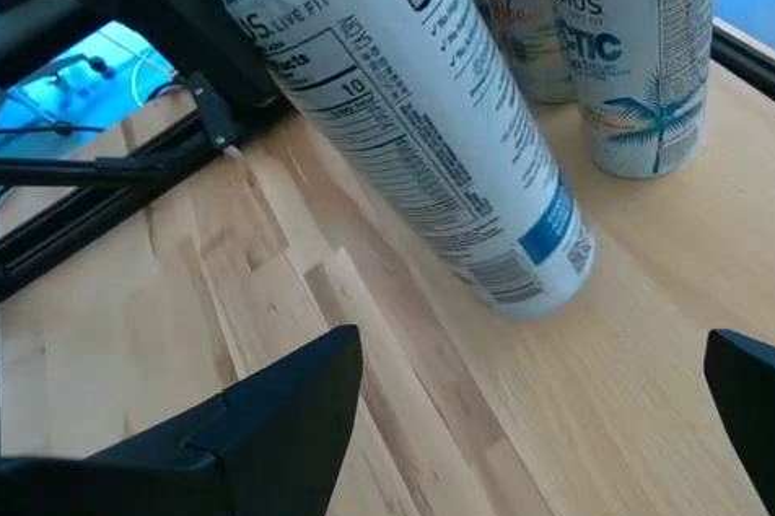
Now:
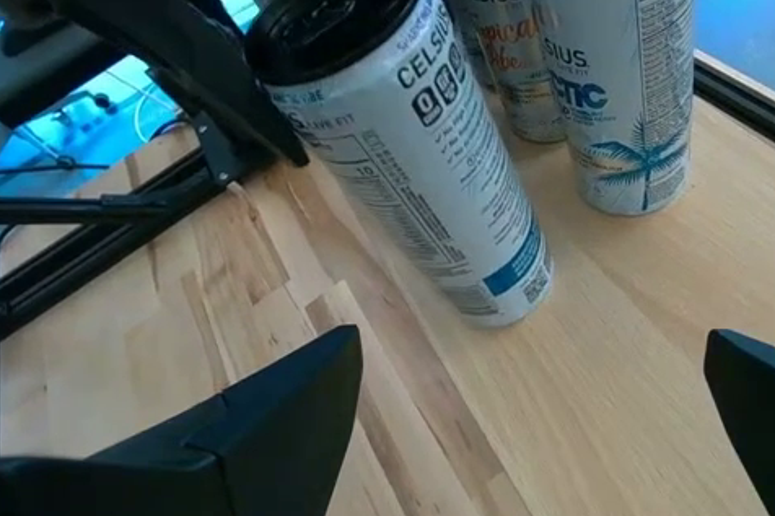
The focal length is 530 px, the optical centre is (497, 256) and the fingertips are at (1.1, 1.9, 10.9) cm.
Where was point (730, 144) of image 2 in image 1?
[742, 106]
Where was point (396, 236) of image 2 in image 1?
[395, 193]
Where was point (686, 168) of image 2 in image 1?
[700, 129]
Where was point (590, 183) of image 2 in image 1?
[600, 143]
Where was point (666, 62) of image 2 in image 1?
[686, 11]
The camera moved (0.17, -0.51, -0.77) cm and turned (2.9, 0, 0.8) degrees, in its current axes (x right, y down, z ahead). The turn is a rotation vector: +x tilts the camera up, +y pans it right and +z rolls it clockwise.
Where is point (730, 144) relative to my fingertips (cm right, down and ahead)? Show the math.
Same point in image 1: (742, 106)
Lens distortion: small
Without the rotation = (742, 106) rotated by (-2.9, 0, -0.8) degrees = (737, 131)
Parallax in y = 131 - 144 = -13 px
Pixels from centre = 131 - 256 = -125 px
Depth = (focal length * move down - pixels from centre * move ahead) / parallax = (530 * (-0.51) - (-125) * (-0.77)) / (-13) = (-270.3 - 96.25) / (-13) = -366.55 / (-13) = 28.2 cm
Right of the camera = (x - centre x) * depth / focal length = (730 - 497) * 28.2 / 530 = 12.4 cm
Down from the camera = (y - centre y) * depth / focal length = (144 - 256) * 28.2 / 530 = -6.0 cm
From the fingertips = (right, down, depth) - fingertips = (12.4, -6.0, 28.2) - (1.1, 1.9, 10.9) = (11.3, -7.9, 17.3) cm
Between the fingers? no
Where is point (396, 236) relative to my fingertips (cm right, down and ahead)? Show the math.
Same point in image 1: (395, 193)
Lens distortion: small
Without the rotation = (395, 193) rotated by (-2.9, 0, -0.8) degrees = (395, 221)
Parallax in y = 221 - 236 = -15 px
Pixels from centre = 221 - 256 = -35 px
Depth = (focal length * move down - pixels from centre * move ahead) / parallax = (530 * (-0.51) - (-35) * (-0.77)) / (-15) = (-270.3 - 26.95) / (-15) = -297.25 / (-15) = 19.8 cm
Right of the camera = (x - centre x) * depth / focal length = (396 - 497) * 19.8 / 530 = -3.8 cm
Down from the camera = (y - centre y) * depth / focal length = (236 - 256) * 19.8 / 530 = -0.7 cm
From the fingertips = (right, down, depth) - fingertips = (-3.8, -0.7, 19.8) - (1.1, 1.9, 10.9) = (-4.9, -2.6, 8.9) cm
Between the fingers? no
